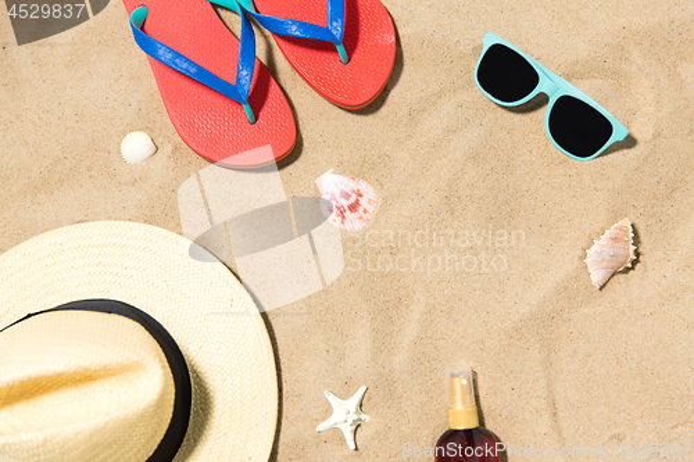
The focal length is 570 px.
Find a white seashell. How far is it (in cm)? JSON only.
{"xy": [611, 253], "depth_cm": 50.8}
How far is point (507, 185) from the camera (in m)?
0.53
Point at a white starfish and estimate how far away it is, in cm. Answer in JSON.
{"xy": [346, 415], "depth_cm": 50.8}
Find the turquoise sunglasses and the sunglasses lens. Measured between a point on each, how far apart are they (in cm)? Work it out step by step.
Turquoise sunglasses: at (562, 106), depth ≈ 51.6 cm
Sunglasses lens: at (578, 126), depth ≈ 51.4 cm
Difference across the image ≈ 2.3 cm
Depth difference = 51.6 − 51.4 = 0.2 cm
Distance = √(difference across the image² + depth difference²) = √(2.3² + 0.2²) = 2.3 cm
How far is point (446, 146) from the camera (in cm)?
53.2
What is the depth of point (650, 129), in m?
0.53
